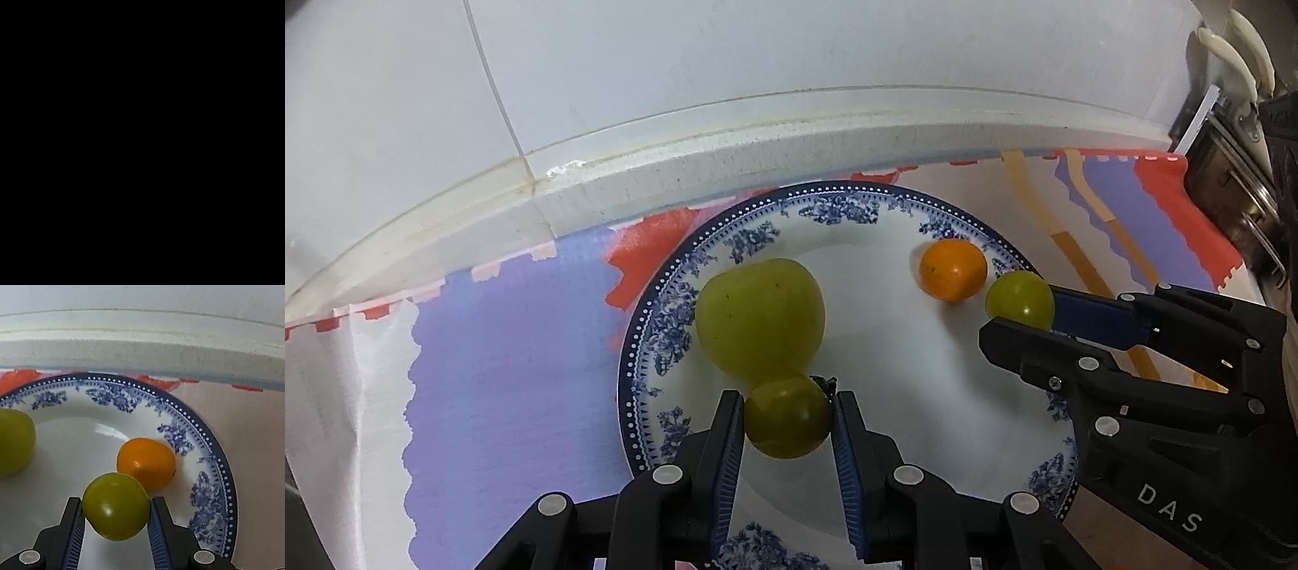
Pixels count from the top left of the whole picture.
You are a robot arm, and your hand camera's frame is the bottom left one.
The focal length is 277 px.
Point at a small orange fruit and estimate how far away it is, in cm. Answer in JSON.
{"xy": [147, 462], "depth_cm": 15.5}
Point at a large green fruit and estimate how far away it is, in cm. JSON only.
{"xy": [0, 439], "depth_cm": 16.1}
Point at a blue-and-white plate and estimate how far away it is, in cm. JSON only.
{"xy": [215, 480], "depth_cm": 15.7}
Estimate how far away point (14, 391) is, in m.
0.23
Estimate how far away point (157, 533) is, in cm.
9.3
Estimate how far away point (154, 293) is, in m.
0.18
